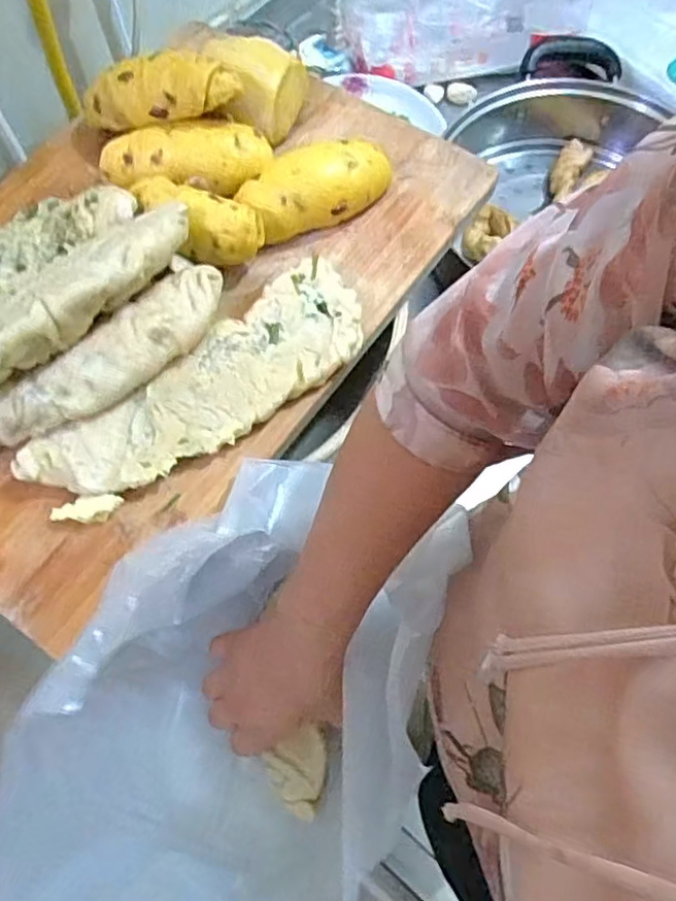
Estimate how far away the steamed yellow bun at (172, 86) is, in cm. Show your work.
Opposite edges: (83, 113), (240, 82)
Real size ≈ 11.6 cm
Size in the image = √((240 - 83)² + (113 - 82)²) = 160 px
Focal length ≈ 640 px
Distance = focal length · real size / size in the image = 640 · 11.6 / 160 = 46.4 cm
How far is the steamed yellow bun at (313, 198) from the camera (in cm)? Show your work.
Opposite edges: (239, 202), (386, 156)
Real size ≈ 11.2 cm
Size in the image = √((386 - 239)² + (202 - 156)²) = 154 px
Distance = focal length · real size / size in the image = 640 · 11.2 / 154 = 46.5 cm
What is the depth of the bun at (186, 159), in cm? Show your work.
Opposite edges: (102, 148), (269, 163)
Real size ≈ 12.4 cm
Size in the image = √((269 - 102)² + (163 - 148)²) = 168 px
Distance = focal length · real size / size in the image = 640 · 12.4 / 168 = 47.2 cm
